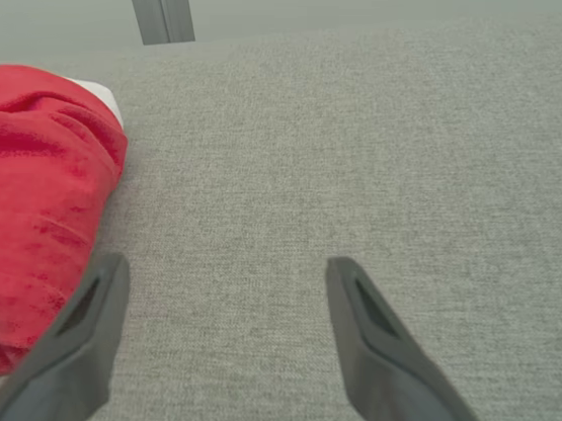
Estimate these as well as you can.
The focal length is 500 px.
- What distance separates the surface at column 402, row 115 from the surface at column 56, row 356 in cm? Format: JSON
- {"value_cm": 22.6}
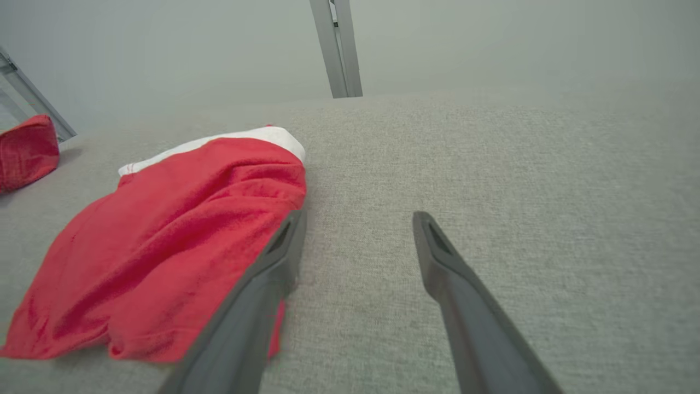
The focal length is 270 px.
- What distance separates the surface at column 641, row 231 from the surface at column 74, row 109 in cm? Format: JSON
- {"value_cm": 133.3}
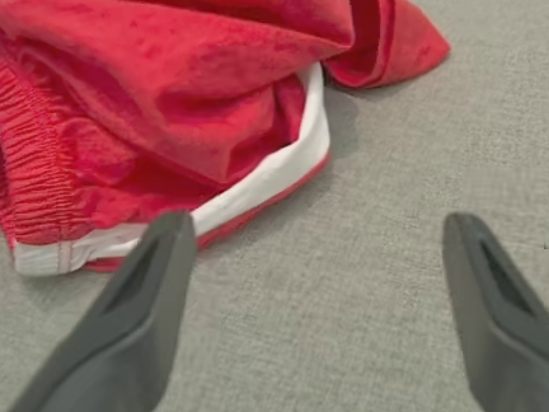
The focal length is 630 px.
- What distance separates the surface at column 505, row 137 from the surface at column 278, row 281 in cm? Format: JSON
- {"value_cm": 12.1}
